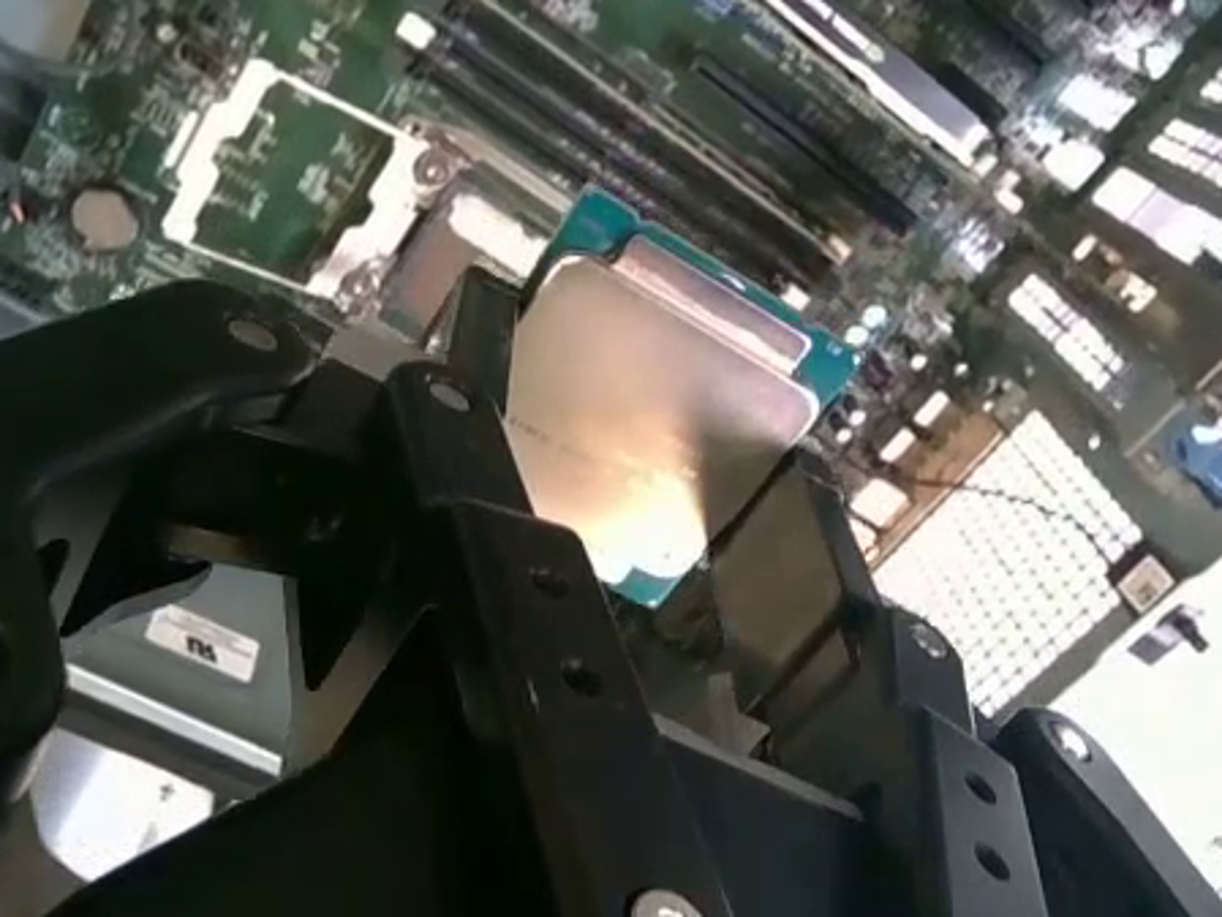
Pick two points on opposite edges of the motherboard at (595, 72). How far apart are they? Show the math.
Physical size ≈ 33.4 cm
Endpoints: (88, 72), (1166, 72)
Size in pixels = 1166 - 88 = 1078 px
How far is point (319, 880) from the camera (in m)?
0.065
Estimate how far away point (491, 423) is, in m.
0.110
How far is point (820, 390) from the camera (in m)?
0.144
